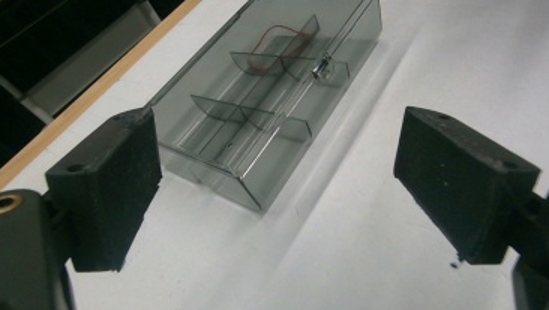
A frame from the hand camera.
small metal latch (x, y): (320, 69)
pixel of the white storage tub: white storage tub not visible
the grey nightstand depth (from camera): grey nightstand not visible
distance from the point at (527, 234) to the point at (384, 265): 10.4 centimetres
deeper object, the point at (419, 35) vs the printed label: printed label not found
